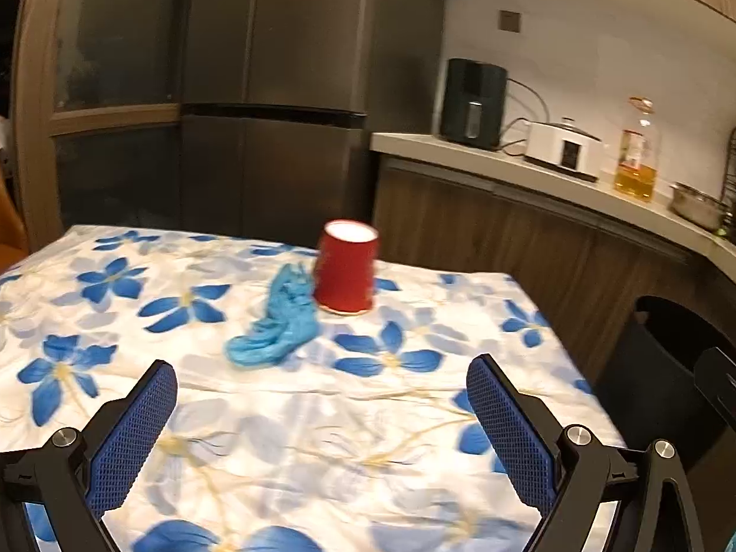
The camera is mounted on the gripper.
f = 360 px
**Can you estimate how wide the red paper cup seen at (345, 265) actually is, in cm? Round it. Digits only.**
6

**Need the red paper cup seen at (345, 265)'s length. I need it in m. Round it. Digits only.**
0.10

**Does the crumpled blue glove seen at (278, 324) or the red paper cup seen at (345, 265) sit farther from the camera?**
red paper cup

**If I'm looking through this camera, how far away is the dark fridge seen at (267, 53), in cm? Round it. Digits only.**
88

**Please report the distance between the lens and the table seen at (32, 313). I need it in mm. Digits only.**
282

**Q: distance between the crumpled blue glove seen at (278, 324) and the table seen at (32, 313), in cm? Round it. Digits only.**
27

